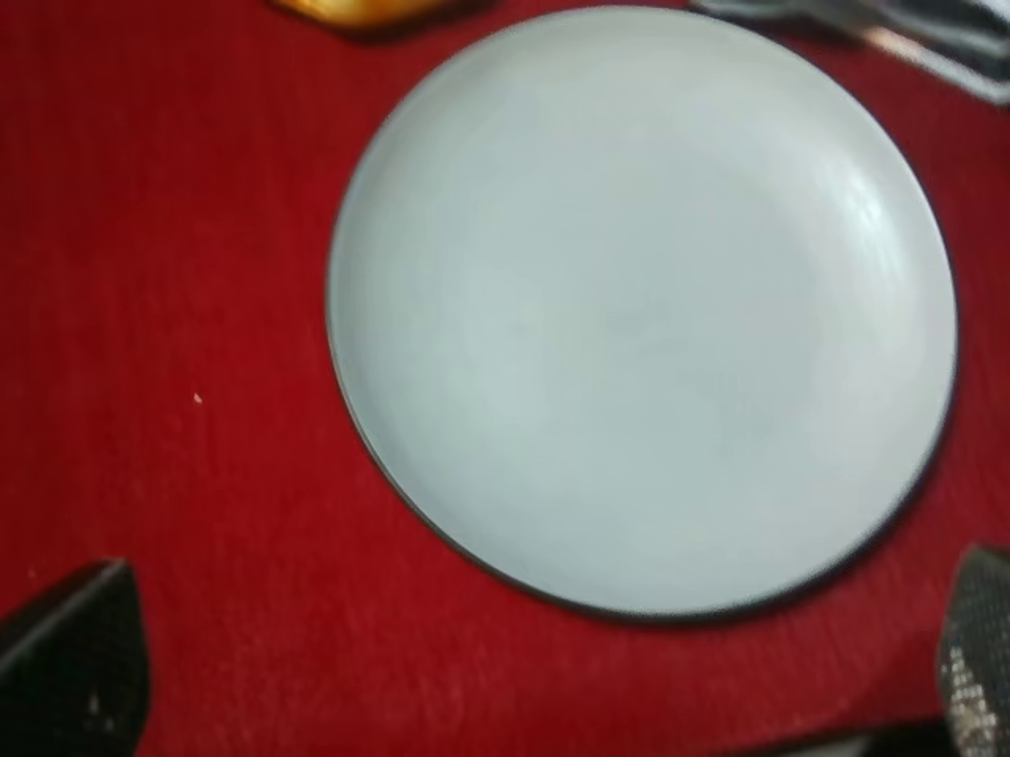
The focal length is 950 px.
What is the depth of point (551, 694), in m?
0.319
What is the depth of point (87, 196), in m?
0.356
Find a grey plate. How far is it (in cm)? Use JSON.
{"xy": [632, 300], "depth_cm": 35.1}
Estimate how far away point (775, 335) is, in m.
0.350
